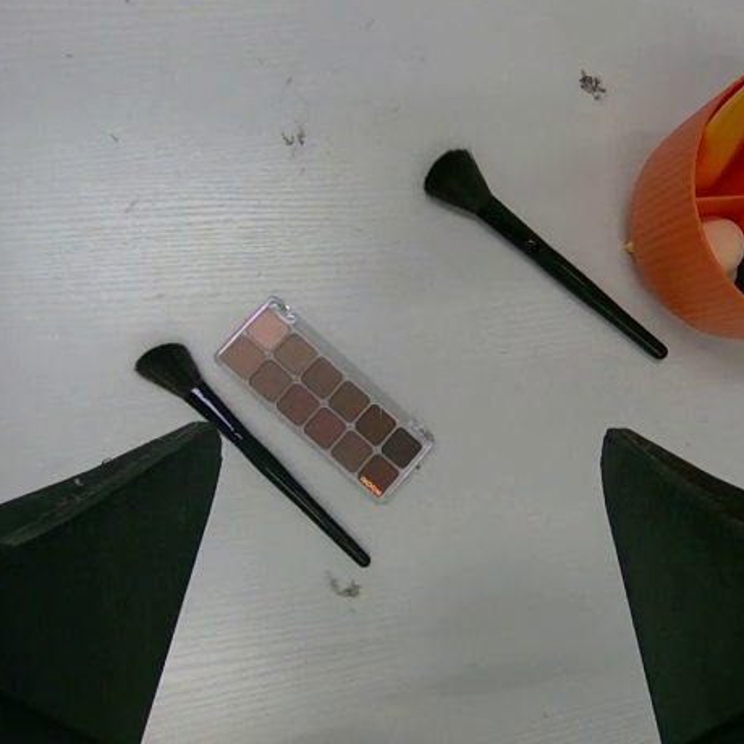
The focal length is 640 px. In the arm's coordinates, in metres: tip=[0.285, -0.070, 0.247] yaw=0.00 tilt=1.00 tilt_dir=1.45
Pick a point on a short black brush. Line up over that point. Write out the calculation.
Short black brush: pixel (456, 181)
Going straight down, the gripper lands at: (348, 433)
Error right in the image ≈ 0.060 m
Error up in the image ≈ 0.151 m
Image right, in the arm's axes = (cos(yaw), sin(yaw)) = (cos(0.00), sin(0.00)) = (1.000, 0.000)
Image up, in the arm's axes = (-sin(yaw), cos(yaw)) = (0.000, 1.000)
Move = error right × image right + error up × image up = 0.060 × (1.000, 0.000) + 0.151 × (0.000, 1.000) = (0.060, 0.151) m
New position = tip + move = (0.285, -0.070) + (0.060, 0.151) = (0.345, 0.081) m
Length of the move = √(0.060² + 0.151²) = 0.162 m
Already lined up (within 0.02 m)? 0.162 ≥ 0.02, so no
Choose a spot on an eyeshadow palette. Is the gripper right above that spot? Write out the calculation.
Eyeshadow palette: pixel (324, 397)
Going straight down, the gripper lands at: (348, 433)
Error right in the image ≈ -0.015 m
Error up in the image ≈ 0.021 m
Image right, in the arm's axes = (cos(yaw), sin(yaw)) = (cos(0.00), sin(0.00)) = (1.000, 0.000)
Image up, in the arm's axes = (-sin(yaw), cos(yaw)) = (0.000, 1.000)
Move = error right × image right + error up × image up = -0.015 × (1.000, 0.000) + 0.021 × (0.000, 1.000) = (-0.015, 0.021) m
New position = tip + move = (0.285, -0.070) + (-0.015, 0.021) = (0.270, -0.049) m
Length of the move = √((-0.015)² + 0.021²) = 0.026 m
Lined up (within 0.02 m)? 0.026 ≥ 0.02, so no
